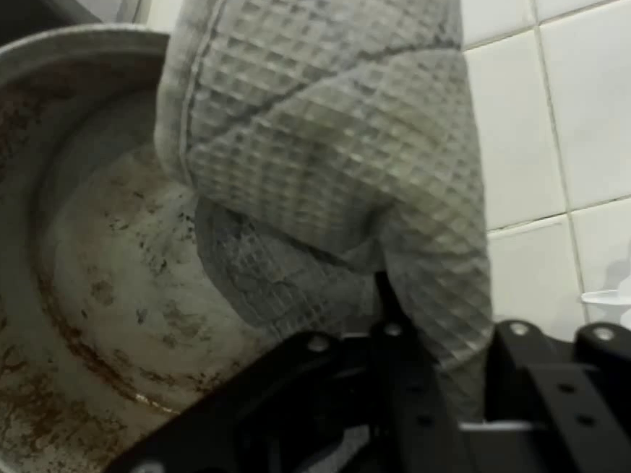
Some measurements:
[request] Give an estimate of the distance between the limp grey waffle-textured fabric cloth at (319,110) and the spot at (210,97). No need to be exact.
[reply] 23 millimeters.
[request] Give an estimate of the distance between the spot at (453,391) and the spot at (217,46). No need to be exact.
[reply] 93 millimeters.
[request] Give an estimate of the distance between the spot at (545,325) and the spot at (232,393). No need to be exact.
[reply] 301 millimeters.
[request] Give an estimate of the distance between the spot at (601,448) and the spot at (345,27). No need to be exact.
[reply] 87 millimeters.
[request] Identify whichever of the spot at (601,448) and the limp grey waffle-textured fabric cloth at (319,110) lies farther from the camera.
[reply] The limp grey waffle-textured fabric cloth at (319,110).
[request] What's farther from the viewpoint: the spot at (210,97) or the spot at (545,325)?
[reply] The spot at (545,325).
